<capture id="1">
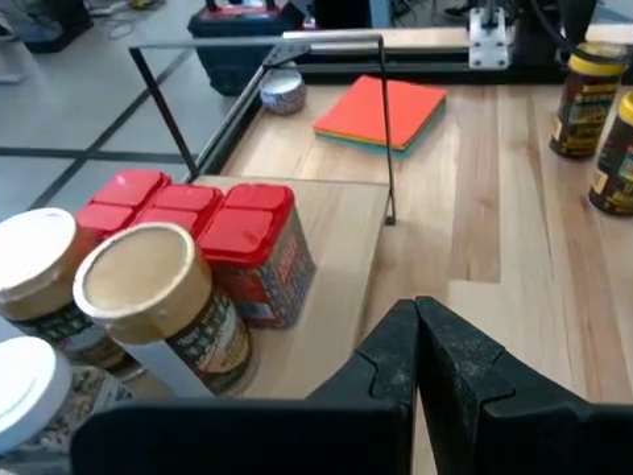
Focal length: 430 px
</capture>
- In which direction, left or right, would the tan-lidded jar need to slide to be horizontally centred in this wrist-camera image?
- right
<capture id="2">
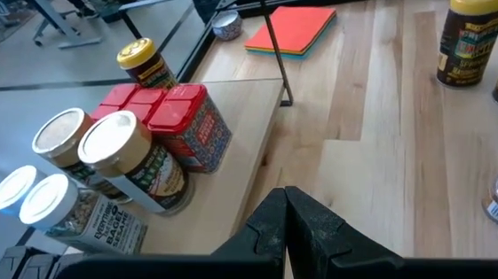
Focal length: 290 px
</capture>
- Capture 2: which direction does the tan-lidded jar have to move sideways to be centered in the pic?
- right
